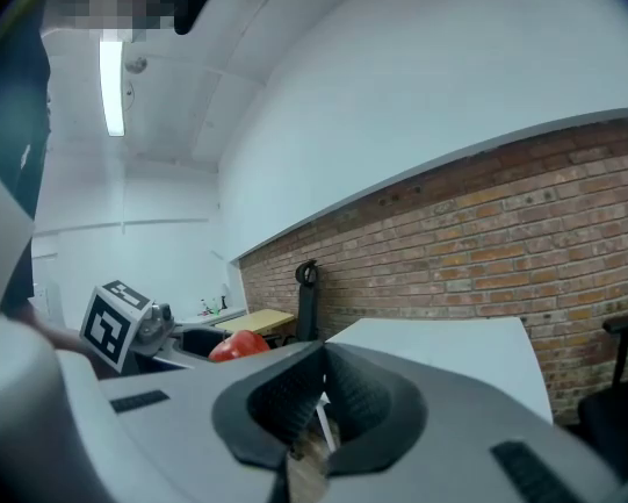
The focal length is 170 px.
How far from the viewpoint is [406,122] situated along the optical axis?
561 mm

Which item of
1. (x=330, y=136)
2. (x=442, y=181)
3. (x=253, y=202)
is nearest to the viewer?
(x=442, y=181)

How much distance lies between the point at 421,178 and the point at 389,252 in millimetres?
386

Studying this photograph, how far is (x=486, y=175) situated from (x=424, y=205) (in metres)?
0.292

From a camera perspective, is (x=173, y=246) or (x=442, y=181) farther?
(x=173, y=246)

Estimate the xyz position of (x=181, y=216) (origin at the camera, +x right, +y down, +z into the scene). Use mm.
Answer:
(-1732, -458, 2036)

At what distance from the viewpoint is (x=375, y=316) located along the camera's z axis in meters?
0.899

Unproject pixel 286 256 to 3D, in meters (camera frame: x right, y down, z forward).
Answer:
(-0.237, 0.039, 1.486)

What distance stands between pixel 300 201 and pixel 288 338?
0.940 m

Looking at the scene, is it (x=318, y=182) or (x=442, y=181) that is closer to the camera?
(x=442, y=181)

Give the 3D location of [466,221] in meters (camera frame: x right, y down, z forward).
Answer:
(0.605, -0.129, 0.549)

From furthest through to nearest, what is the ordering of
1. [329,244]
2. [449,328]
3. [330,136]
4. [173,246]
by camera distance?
[173,246]
[329,244]
[330,136]
[449,328]

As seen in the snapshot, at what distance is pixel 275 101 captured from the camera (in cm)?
121.4

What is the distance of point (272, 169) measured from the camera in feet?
4.239

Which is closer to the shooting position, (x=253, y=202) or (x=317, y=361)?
(x=317, y=361)

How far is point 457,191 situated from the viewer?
0.560 metres

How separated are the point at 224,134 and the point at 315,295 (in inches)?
91.25

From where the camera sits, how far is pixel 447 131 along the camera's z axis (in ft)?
1.502

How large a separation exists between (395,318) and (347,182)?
2.403 ft

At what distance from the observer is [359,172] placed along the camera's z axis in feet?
2.474

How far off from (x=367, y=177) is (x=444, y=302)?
0.661 meters

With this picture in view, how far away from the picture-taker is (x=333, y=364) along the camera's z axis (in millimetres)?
92

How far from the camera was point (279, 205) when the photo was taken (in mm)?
1255
